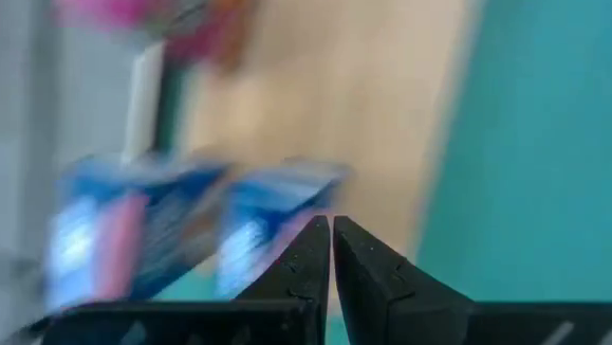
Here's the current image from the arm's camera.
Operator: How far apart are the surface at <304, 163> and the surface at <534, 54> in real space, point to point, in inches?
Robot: That's roughly 7.7 inches.
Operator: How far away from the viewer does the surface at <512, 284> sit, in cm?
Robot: It's 28.1 centimeters away.
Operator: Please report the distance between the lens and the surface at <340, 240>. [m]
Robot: The depth is 0.089 meters.
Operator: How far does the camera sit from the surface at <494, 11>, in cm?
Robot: The depth is 26.4 centimeters.
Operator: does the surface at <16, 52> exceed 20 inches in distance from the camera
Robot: No.
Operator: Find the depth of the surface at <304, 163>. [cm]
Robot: 26.1 centimeters or so.
